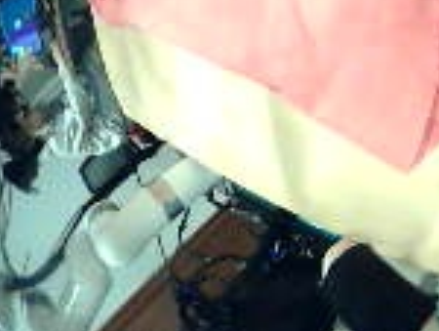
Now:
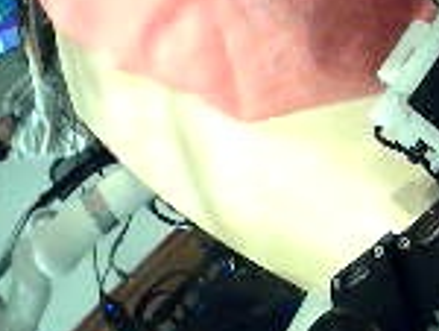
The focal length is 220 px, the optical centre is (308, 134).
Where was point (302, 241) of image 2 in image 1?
[385, 200]
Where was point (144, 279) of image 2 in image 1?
[186, 264]
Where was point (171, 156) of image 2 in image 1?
[264, 141]
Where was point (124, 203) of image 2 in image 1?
[190, 189]
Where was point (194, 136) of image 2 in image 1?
[301, 122]
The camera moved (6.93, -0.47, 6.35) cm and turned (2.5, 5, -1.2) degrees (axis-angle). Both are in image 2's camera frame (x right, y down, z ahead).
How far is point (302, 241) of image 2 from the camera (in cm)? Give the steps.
Match in image 1: (385, 200)
Lens distortion: too large to triangulate
Depth by eye ≈ 17.6 cm
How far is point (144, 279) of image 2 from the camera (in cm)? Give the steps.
Match in image 1: (186, 264)
Lens distortion: too large to triangulate
Depth by eye ≈ 110.8 cm
